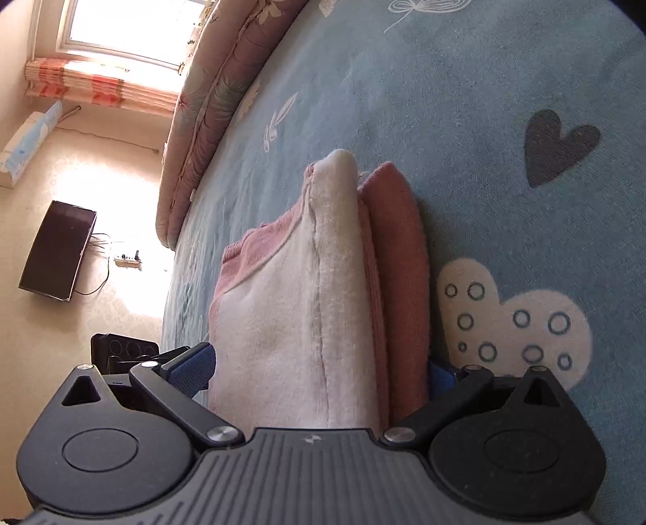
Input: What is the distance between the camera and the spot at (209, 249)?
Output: Approximately 61.1 centimeters.
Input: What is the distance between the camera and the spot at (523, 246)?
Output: Approximately 9.8 centimeters.
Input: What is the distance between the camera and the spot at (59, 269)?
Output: Approximately 145.1 centimeters.
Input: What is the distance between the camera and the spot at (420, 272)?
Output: Approximately 12.5 centimeters.
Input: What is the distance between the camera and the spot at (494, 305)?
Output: Approximately 10.7 centimeters.
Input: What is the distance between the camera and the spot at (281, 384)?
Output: Approximately 15.9 centimeters.
